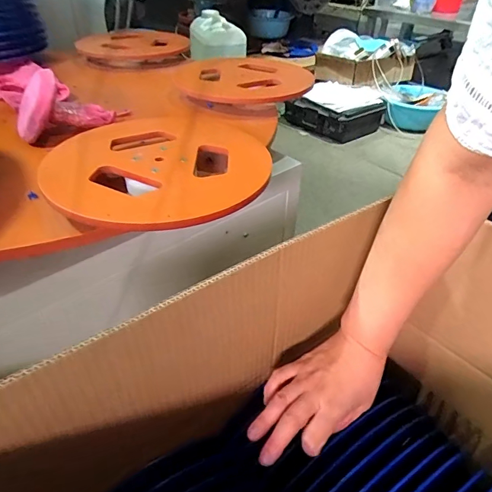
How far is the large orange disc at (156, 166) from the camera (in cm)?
51.6
